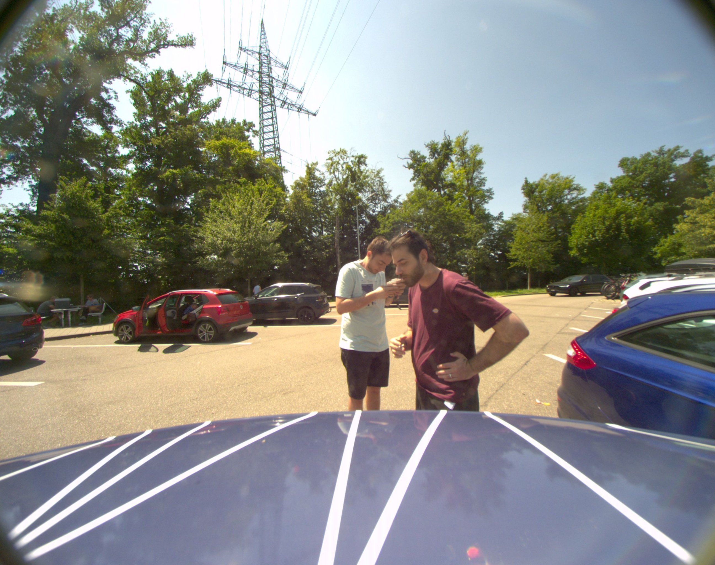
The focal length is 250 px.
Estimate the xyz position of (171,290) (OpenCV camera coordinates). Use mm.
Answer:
(-15327, 409, 20500)

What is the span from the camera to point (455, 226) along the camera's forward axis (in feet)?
92.0

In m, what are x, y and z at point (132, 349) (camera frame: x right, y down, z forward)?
(-6.31, 1.79, 6.99)

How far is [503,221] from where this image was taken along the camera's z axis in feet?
127

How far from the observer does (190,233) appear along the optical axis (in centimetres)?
2147

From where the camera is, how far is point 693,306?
3078 millimetres

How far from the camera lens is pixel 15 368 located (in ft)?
18.3

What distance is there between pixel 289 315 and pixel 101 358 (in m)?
5.07

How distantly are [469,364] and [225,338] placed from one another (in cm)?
857

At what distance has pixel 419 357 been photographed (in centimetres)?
132

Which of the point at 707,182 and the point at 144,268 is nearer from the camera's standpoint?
the point at 707,182

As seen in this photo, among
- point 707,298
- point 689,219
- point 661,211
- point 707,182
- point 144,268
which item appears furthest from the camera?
point 661,211

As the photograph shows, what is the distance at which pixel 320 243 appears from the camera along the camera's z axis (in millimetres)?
24610

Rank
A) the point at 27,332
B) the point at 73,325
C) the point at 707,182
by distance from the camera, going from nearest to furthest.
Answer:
the point at 27,332
the point at 73,325
the point at 707,182

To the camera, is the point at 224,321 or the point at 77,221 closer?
the point at 224,321

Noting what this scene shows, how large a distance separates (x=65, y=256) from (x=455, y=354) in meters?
16.7

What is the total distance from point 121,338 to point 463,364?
9.42 metres

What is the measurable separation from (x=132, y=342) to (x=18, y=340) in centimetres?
177

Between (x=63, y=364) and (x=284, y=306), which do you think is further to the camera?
(x=284, y=306)

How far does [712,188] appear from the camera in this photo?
13.9m

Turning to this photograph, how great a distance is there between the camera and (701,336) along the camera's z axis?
1.26 meters

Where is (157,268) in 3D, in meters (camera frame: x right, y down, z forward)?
(-15.54, -1.28, 19.38)

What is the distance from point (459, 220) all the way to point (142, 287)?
3277cm
